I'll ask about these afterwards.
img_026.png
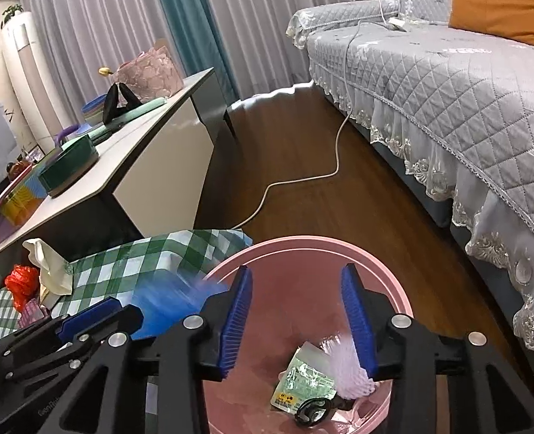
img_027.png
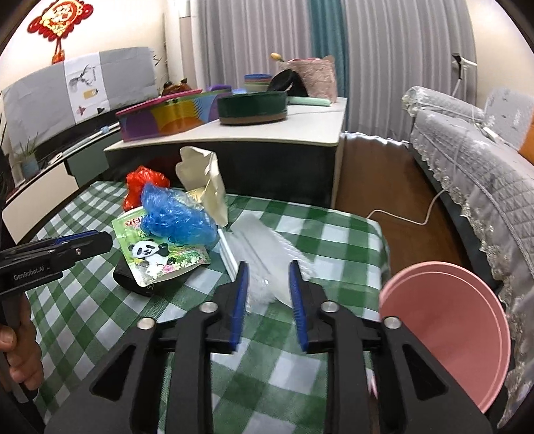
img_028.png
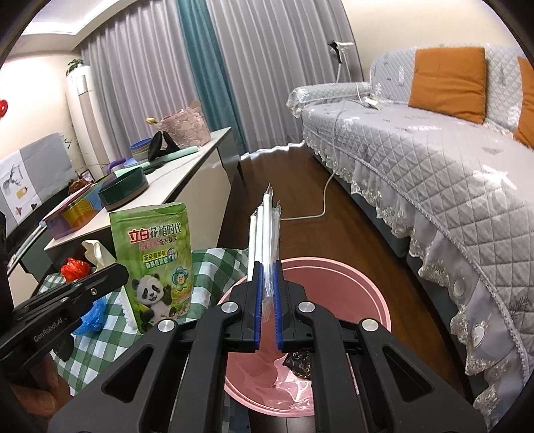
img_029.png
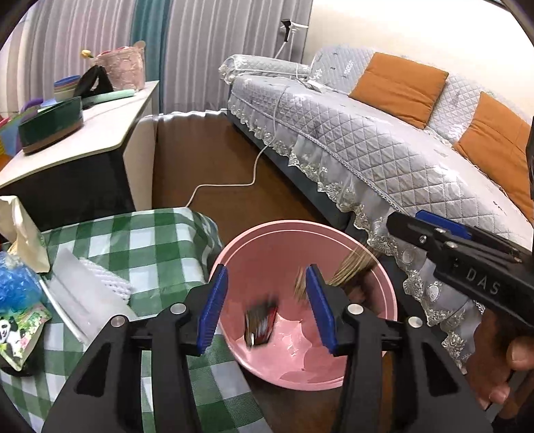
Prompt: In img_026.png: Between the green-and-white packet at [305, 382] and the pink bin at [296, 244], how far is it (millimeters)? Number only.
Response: 271

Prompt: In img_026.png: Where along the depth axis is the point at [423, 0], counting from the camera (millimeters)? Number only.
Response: 853

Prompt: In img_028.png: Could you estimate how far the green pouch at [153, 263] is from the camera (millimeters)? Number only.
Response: 171

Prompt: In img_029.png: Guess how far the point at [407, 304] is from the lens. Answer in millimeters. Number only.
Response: 441

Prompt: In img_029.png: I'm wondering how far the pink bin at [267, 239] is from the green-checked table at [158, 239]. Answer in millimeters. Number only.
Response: 165

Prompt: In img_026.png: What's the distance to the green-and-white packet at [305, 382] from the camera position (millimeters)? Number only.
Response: 393

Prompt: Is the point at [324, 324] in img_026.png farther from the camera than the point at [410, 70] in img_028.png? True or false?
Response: false

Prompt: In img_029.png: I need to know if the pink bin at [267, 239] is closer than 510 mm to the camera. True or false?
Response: true

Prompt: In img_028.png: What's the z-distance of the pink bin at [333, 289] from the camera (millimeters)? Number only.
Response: 322

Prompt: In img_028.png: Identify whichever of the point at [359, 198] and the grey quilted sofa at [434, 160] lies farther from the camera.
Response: point at [359, 198]

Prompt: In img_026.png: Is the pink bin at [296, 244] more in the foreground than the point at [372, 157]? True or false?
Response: true

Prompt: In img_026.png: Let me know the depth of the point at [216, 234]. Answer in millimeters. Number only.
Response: 420

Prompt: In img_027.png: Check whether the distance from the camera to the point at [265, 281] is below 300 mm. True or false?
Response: true

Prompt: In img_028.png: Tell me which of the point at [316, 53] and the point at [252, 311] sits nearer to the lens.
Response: point at [252, 311]

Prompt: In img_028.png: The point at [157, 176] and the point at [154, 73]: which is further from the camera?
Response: point at [154, 73]

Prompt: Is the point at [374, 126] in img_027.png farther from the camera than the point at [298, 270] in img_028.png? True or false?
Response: true

